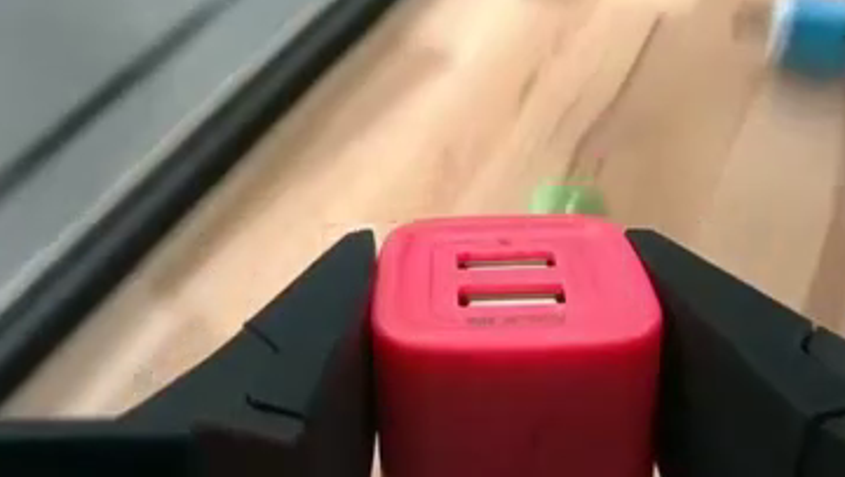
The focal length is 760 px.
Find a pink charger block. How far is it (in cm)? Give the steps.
Pixel: (517, 367)
Edge pixels: (376, 378), (658, 378)
Size in pixels = 658 - 376 = 282 px
True size ≈ 2.9 cm
Distance from the camera = focal length × true size / size in pixels = 760 × 2.9 / 282 = 7.8 cm
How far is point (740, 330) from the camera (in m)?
0.07
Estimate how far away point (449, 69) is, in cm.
36.8
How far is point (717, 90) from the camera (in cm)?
34.4
